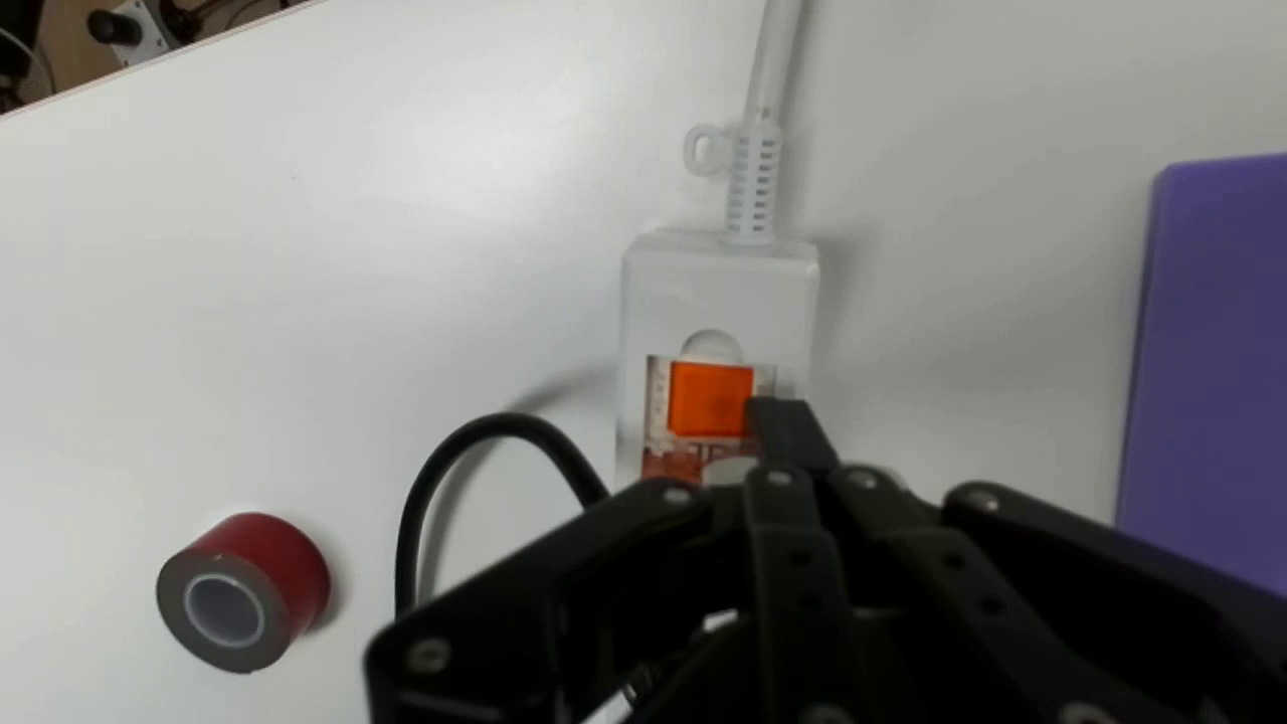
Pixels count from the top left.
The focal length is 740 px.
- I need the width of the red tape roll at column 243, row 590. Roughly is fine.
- 2 in
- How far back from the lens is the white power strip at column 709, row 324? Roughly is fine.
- 7 in
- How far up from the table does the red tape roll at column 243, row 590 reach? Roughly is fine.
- 1 in
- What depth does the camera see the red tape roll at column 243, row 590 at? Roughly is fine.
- 10 in
